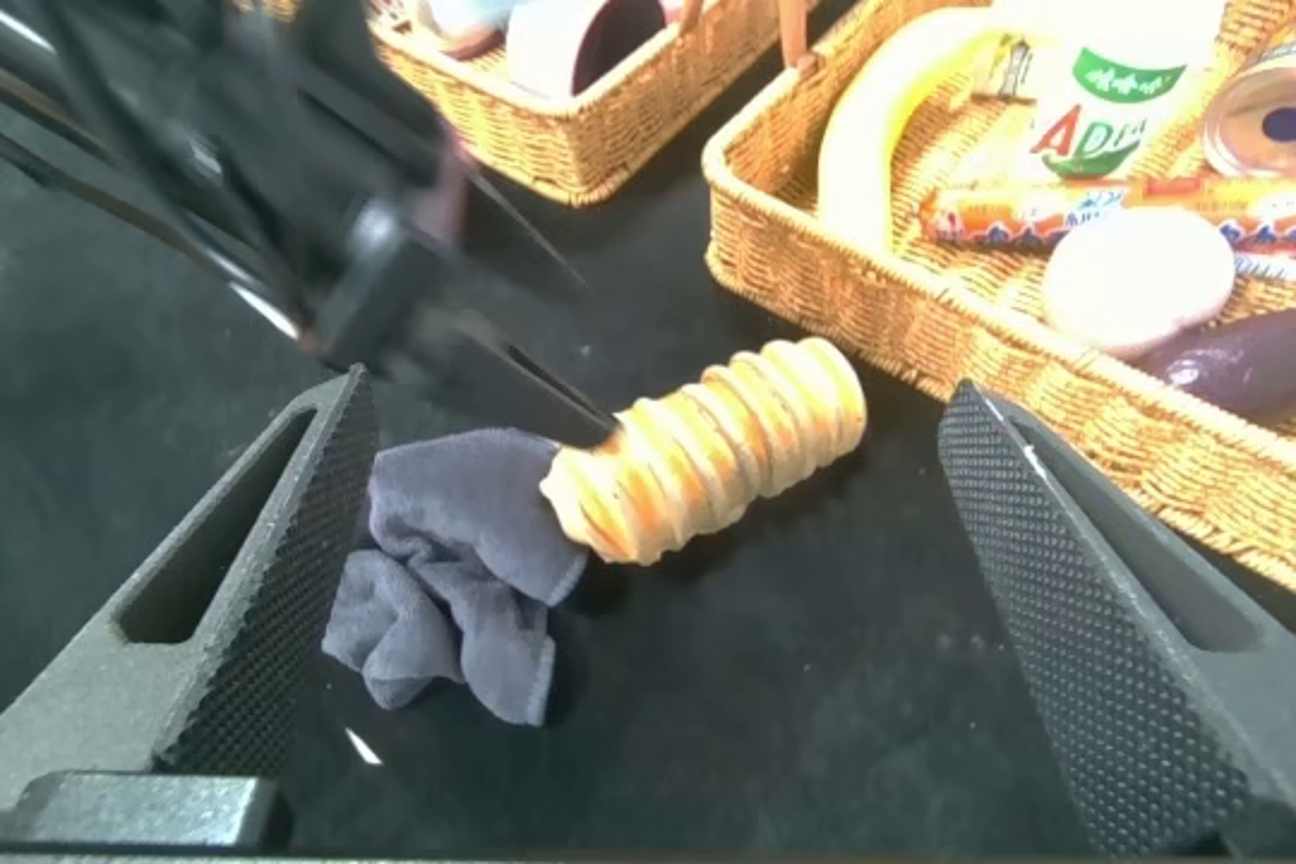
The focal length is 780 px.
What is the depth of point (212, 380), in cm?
43.0
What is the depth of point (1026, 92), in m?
0.42
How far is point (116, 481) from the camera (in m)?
0.40
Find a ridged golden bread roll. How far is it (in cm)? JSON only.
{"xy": [706, 450], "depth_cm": 29.9}
